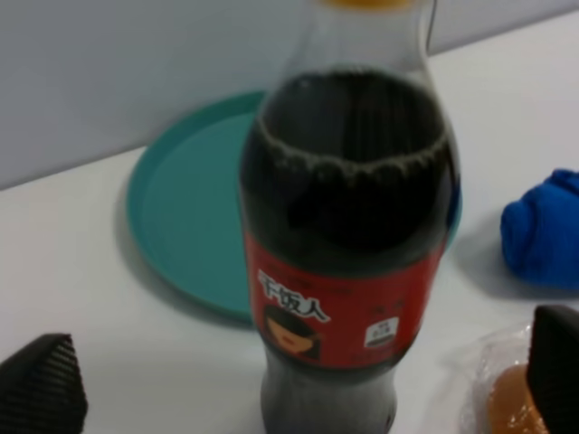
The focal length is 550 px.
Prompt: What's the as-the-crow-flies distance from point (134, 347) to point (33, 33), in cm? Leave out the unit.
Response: 19.1

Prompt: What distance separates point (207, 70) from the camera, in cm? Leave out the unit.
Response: 39.8

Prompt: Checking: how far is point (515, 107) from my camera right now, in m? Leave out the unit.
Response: 0.449

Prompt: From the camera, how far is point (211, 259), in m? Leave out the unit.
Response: 0.307

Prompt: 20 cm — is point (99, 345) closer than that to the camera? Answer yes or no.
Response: No.

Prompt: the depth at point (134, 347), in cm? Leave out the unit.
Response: 27.0

